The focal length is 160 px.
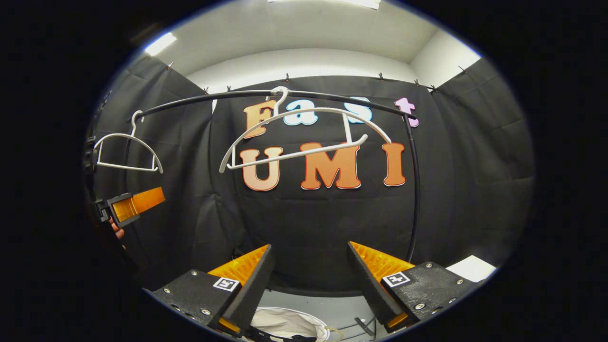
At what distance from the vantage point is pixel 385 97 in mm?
927

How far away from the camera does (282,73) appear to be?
1117 mm

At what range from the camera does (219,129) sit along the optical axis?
1.048 meters

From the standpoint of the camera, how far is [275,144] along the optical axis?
107.5 centimetres

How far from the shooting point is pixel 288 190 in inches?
39.14

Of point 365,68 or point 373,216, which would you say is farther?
point 365,68

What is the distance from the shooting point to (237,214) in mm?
1052

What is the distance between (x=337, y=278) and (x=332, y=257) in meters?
0.209

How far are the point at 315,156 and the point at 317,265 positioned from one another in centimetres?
84.4

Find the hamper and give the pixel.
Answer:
[289,323]

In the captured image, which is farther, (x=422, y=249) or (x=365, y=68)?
(x=365, y=68)

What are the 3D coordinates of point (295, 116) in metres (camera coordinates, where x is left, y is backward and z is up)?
(0.076, -1.079, 0.501)

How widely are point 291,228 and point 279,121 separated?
2.899 feet

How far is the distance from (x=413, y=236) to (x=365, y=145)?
2.381ft

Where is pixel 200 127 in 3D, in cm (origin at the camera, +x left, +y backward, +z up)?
(83.7, -95.1, 42.8)

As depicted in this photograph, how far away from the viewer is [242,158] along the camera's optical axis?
111.0cm

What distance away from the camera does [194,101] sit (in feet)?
0.869
